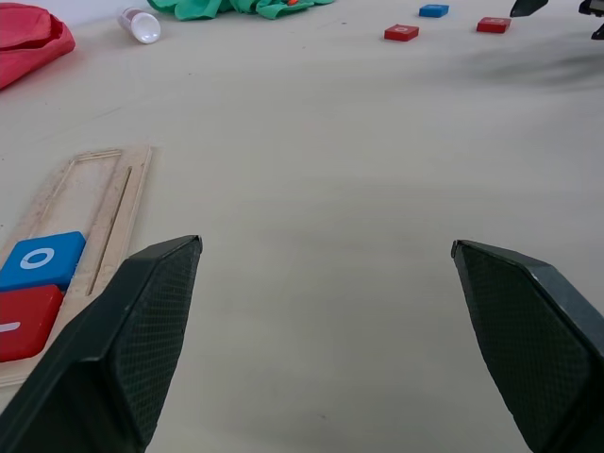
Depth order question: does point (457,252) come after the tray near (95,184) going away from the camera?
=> No.
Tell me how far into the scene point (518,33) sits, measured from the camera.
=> The camera is 37.9 centimetres from point (518,33).
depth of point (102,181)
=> That's 23.8 centimetres.
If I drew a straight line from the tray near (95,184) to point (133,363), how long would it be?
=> Straight line: 20.8 centimetres.
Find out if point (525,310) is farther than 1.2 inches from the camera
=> Yes.
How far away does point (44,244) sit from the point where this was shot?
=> Estimated at 18.2 centimetres.
